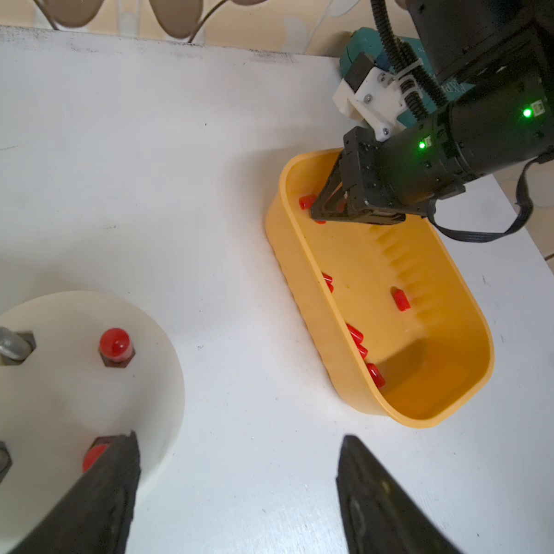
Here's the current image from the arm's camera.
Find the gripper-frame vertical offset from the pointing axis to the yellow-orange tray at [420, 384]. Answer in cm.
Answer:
It's 14.5 cm down.
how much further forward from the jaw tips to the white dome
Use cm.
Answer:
Around 3.3 cm forward.
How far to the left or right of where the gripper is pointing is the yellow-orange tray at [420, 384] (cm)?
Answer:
Best guess: 18.5 cm to the right.
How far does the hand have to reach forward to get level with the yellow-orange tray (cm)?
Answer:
Roughly 17.1 cm ahead of the tips.
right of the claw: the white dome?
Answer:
No
